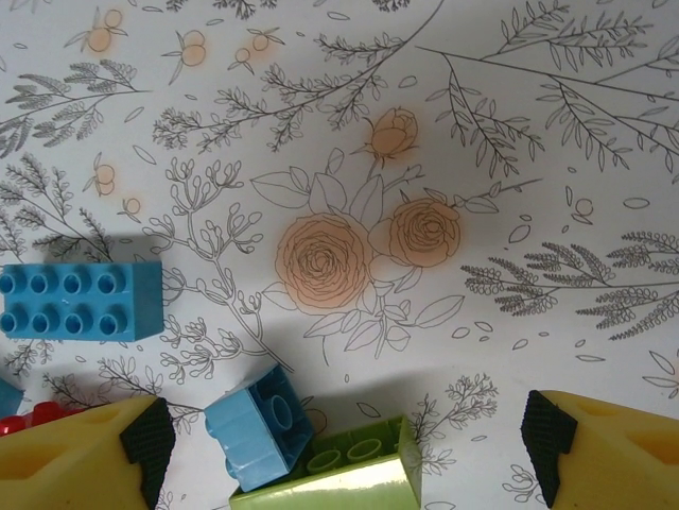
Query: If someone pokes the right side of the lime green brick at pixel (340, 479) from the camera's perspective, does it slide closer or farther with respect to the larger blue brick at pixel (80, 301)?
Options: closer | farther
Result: closer
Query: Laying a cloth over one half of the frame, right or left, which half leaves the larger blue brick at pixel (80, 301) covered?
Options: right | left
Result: left
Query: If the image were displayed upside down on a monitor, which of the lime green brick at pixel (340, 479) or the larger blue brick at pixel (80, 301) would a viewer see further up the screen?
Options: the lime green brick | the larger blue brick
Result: the lime green brick
